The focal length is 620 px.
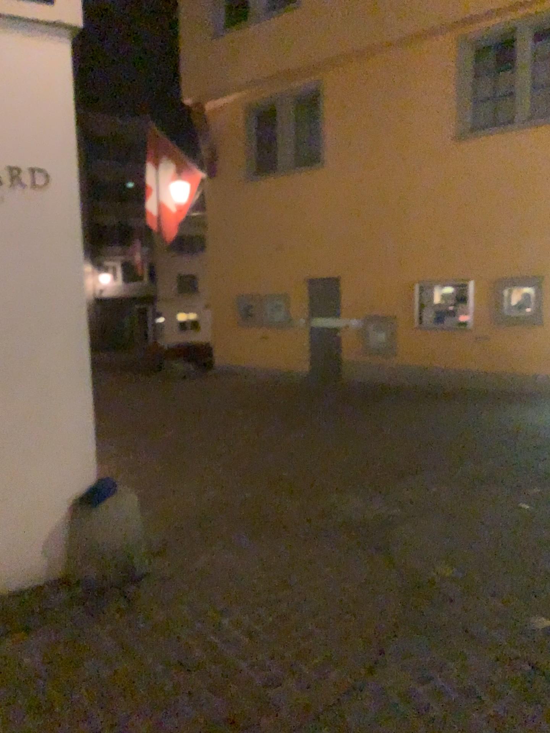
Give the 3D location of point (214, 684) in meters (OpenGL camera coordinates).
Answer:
(-0.24, -1.35, -2.56)

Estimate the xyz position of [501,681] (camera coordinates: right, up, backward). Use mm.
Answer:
(937, -1331, -2537)

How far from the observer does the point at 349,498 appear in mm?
4688

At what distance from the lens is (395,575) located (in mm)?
3527

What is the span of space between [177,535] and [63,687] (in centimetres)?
149

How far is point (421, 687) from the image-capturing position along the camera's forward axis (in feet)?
8.23

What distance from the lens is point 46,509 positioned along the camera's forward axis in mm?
3477

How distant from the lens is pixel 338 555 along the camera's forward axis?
3.78m

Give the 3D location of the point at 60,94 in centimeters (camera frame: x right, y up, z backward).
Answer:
(-115, 142, -330)

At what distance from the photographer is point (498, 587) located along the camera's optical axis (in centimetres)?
335

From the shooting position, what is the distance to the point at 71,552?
3.53m

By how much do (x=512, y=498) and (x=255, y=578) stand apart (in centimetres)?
220

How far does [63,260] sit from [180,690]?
2236mm

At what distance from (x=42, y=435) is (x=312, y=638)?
1.80 m

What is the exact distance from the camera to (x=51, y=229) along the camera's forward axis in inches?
132

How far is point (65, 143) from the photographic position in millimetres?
3344

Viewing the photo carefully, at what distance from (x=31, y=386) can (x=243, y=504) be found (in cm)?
186
